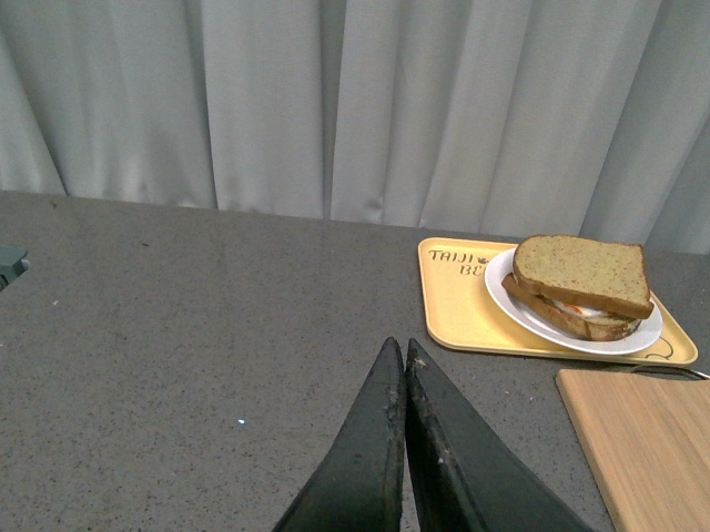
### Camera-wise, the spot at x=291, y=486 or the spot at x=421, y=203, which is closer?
The spot at x=291, y=486.

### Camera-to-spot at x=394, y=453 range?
2.6 in.

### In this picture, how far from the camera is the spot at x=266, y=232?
26.6 in.

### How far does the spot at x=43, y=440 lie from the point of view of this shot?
14.4 in.

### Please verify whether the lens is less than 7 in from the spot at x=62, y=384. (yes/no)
No.

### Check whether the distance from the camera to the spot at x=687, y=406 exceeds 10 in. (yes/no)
Yes.

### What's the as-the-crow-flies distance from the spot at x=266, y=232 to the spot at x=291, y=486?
16.2 in.

